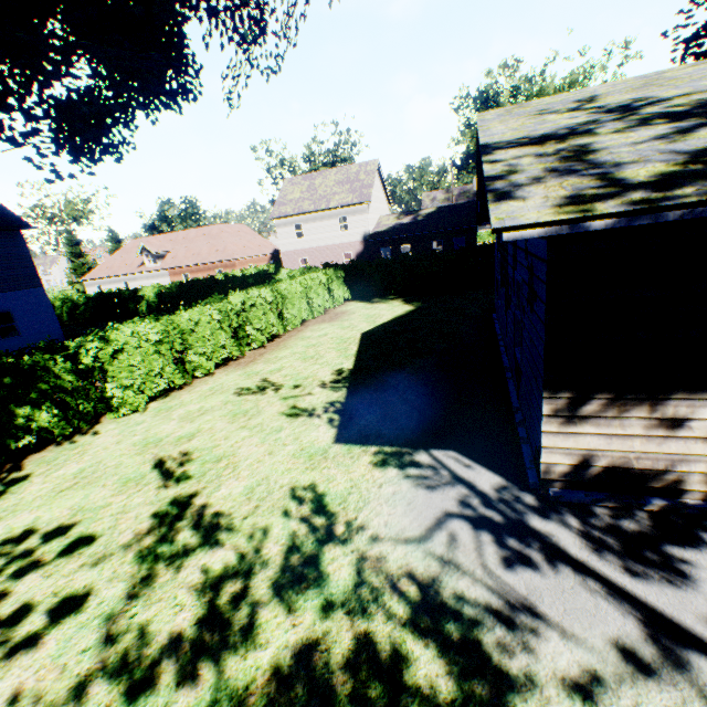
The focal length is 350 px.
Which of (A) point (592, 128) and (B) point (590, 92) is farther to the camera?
(B) point (590, 92)

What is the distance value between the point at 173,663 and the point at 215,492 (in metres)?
2.60

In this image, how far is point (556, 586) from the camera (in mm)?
3645

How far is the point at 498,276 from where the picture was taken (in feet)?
36.9

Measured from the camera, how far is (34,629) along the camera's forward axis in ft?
13.1

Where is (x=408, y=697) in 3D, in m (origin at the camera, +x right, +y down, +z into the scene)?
(0.45, 2.86, 2.94)

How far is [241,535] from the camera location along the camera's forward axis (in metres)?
4.89

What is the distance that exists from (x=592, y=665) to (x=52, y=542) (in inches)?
271

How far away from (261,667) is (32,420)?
7867 mm

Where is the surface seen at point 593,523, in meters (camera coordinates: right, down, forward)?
(2.93, 2.06, 4.30)

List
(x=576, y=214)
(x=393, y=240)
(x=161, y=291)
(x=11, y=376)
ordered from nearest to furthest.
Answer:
(x=576, y=214), (x=11, y=376), (x=161, y=291), (x=393, y=240)

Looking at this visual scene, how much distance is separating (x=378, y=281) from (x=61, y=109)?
1563cm

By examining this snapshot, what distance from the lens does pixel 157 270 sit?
4406cm

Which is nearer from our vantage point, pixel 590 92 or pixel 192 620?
pixel 192 620

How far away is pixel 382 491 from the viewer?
17.6 ft

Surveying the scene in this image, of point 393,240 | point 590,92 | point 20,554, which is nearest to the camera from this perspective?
point 20,554

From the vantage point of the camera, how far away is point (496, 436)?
629 cm

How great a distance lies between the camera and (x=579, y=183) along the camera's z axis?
3.02m

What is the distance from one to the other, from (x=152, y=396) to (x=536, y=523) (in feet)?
32.6

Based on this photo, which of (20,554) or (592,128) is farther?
(20,554)

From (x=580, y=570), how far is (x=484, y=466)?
1914mm

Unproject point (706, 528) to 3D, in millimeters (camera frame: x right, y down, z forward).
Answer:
(4025, 1997, 4031)

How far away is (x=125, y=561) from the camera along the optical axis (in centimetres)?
473
